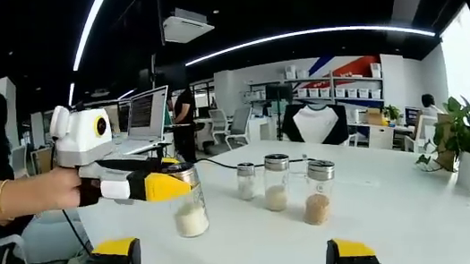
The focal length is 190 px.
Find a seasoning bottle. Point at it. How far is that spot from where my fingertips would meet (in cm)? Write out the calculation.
Where the fingertips would meet: at (248, 233), depth ≈ 12.8 cm
Seasoning bottle: at (246, 170), depth ≈ 45.1 cm
Forward = object depth - fingertip depth = 45.1 - 12.8 = 32.3 cm
Right of the fingertips ≈ 2.2 cm
Down from the fingertips ≈ -2.2 cm
Total distance = sqrt(forward^2 + right^2 + down^2) = sqrt(32.3^2 + 2.2^2 + (-2.2)^2) = 32.4 cm
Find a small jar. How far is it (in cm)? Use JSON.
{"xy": [276, 162], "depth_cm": 38.1}
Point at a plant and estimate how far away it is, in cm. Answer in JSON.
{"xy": [391, 112], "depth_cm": 210.8}
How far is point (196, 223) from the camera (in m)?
0.21
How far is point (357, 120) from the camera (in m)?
2.37
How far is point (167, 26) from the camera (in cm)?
238.1
